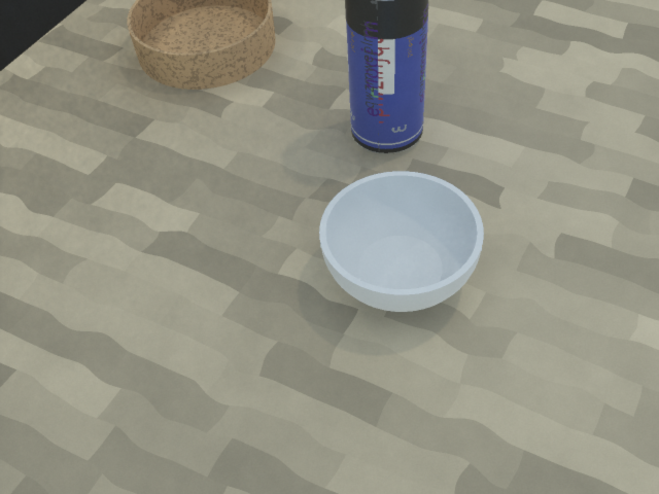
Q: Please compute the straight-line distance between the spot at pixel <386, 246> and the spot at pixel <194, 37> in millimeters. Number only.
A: 288
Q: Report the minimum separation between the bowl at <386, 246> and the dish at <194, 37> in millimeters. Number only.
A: 186
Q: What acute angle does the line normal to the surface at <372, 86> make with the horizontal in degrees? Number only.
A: 0
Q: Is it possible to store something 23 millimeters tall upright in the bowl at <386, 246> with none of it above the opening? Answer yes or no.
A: Yes
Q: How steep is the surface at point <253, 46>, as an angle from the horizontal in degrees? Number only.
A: 89
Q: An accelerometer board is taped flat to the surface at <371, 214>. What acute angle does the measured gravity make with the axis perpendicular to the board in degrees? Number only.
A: 56
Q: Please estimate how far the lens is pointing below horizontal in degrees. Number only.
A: 50
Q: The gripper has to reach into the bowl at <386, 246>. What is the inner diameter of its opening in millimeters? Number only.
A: 89
